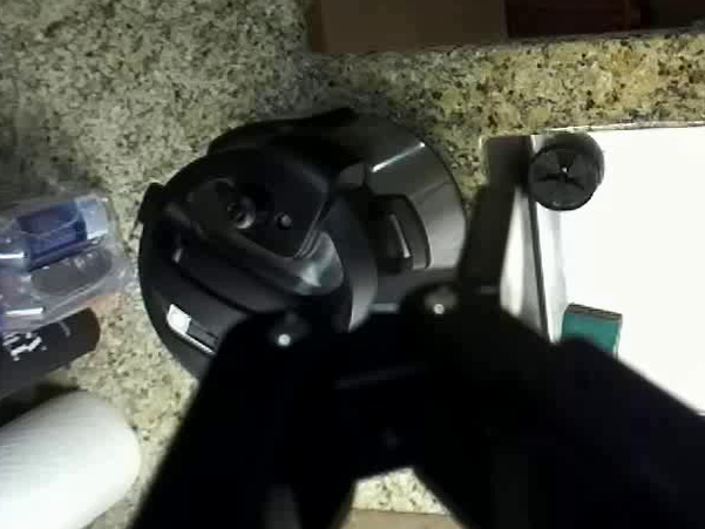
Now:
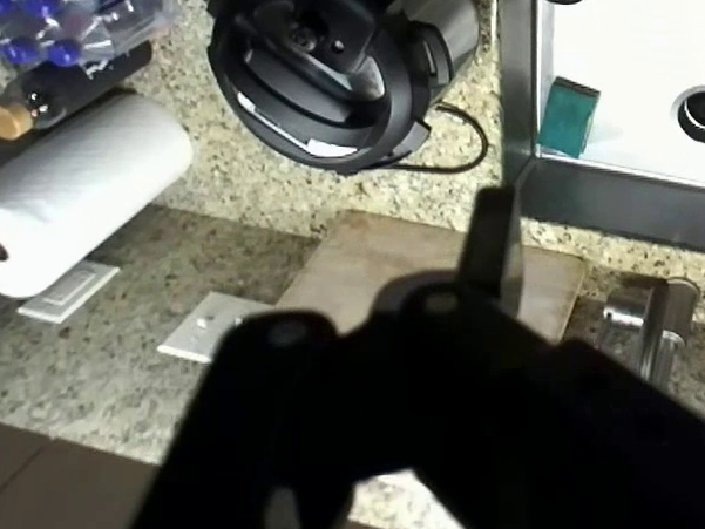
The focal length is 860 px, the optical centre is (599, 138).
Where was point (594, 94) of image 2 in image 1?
[615, 318]
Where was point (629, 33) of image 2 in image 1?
[645, 235]
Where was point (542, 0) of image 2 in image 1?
[542, 210]
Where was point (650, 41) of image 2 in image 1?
[671, 241]
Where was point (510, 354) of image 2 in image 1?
on the gripper
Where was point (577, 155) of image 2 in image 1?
hidden
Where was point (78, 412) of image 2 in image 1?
out of view
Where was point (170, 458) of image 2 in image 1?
on the gripper
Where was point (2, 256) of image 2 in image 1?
out of view
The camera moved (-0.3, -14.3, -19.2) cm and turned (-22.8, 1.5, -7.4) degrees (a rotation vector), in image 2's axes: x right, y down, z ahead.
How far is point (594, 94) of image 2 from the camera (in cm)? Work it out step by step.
In image 1: (615, 318)
Lens distortion: small
With the camera's turn undone = (615, 318) rotated by (22.8, -1.5, 7.4) degrees = (591, -29)
Disparity in y = -29 − 94 = -123 px
Pixels from centre = -29 − 138 = -167 px
Depth = (focal length × move down − pixels from centre × move ahead) ÷ disparity = (860 × (-14.3) − (-167) × (-19.2)) ÷ (-123) = (-12298 − 3206.4) ÷ (-123) = -15504.4 ÷ (-123) = 126.1 cm
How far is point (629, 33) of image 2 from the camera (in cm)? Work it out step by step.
In image 1: (645, 235)
Lens distortion: small
With the camera's turn undone = (645, 235) rotated by (22.8, -1.5, 7.4) degrees = (633, -110)
Disparity in y = -110 − 33 = -143 px
Pixels from centre = -110 − 138 = -248 px
Depth = (focal length × move down − pixels from centre × move ahead) ÷ disparity = (860 × (-14.3) − (-248) × (-19.2)) ÷ (-143) = (-12298 − 4761.6) ÷ (-143) = -17059.6 ÷ (-143) = 119.3 cm
